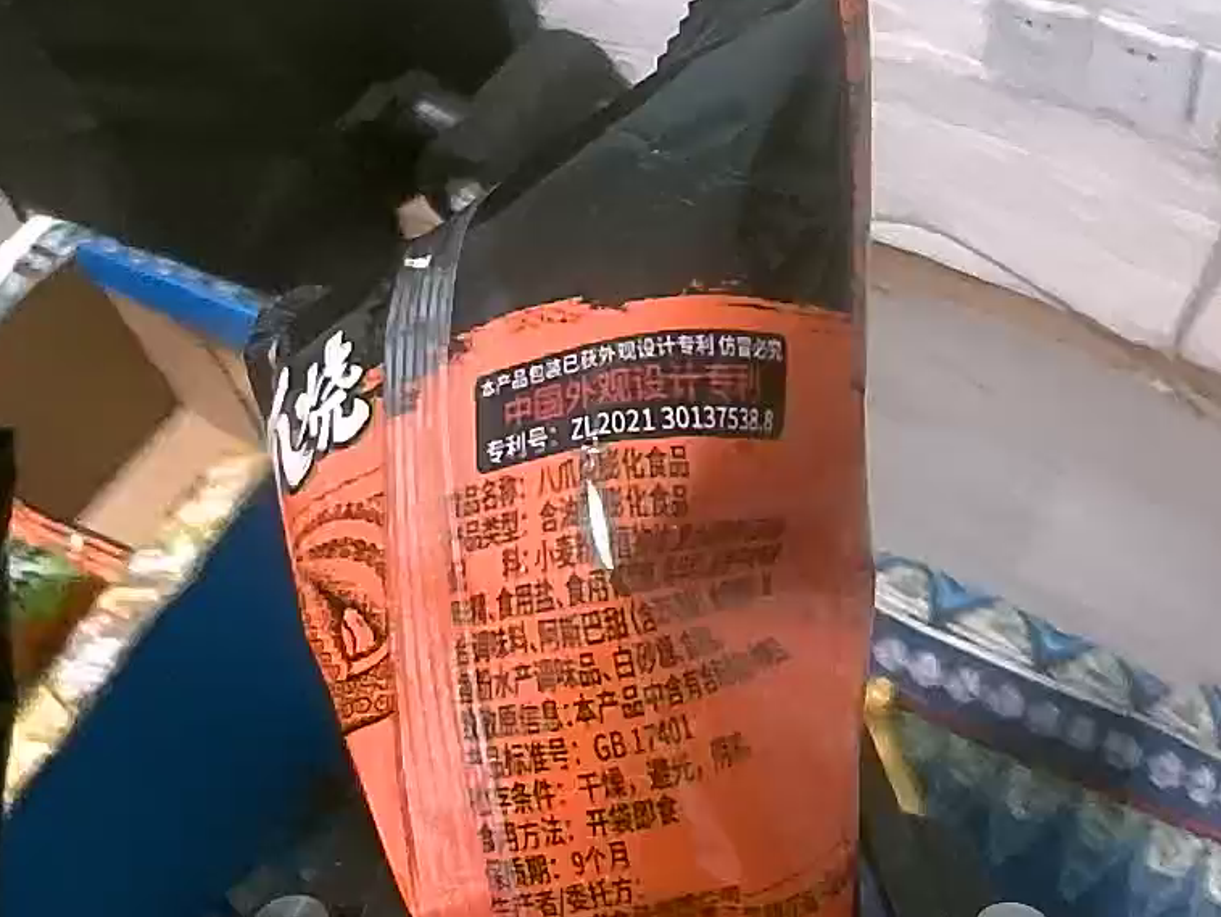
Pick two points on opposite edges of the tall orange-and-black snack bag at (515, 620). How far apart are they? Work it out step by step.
Real span: about 5.1 cm
Edges: (307, 640), (870, 586)
Span in the image = sqrt((870 - 307)^2 + (640 - 586)^2) = 566 px
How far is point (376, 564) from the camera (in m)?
0.084
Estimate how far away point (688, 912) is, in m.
0.078
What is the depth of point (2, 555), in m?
0.155
